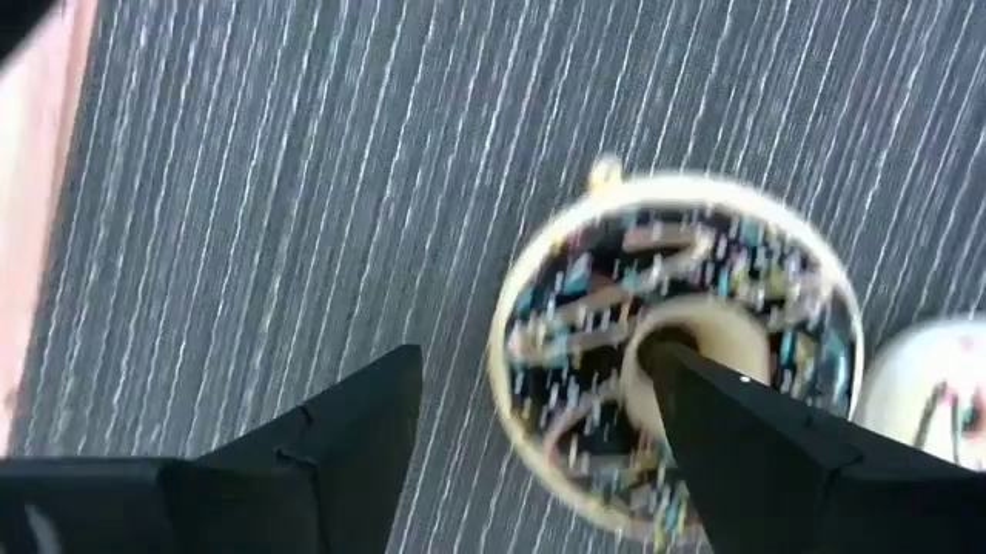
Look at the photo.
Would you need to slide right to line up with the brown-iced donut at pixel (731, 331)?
yes
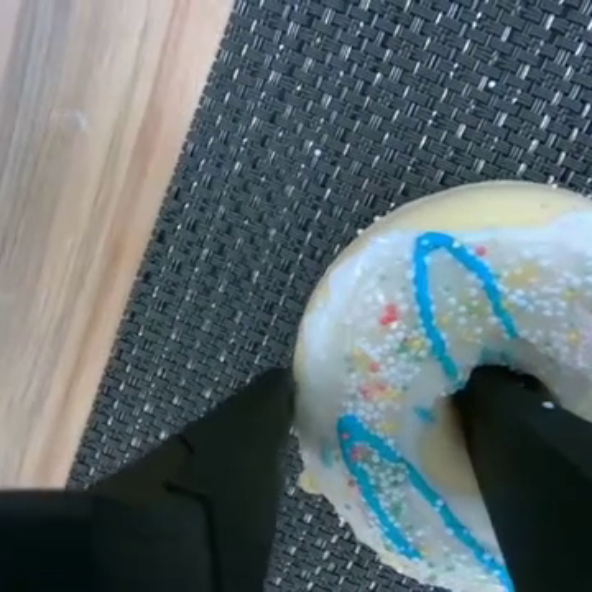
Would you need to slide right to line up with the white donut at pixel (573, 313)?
yes
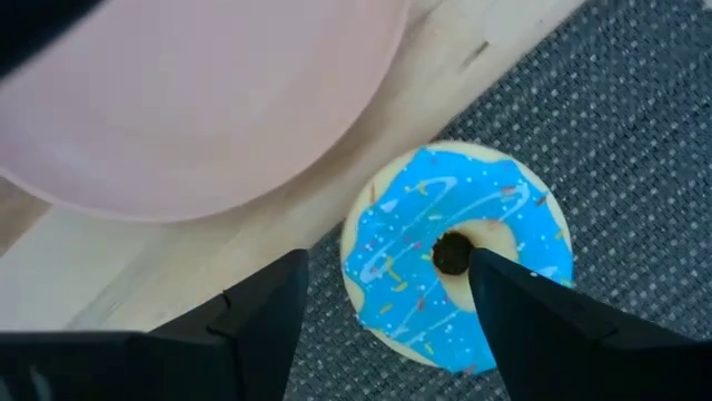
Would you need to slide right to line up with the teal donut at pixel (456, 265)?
yes
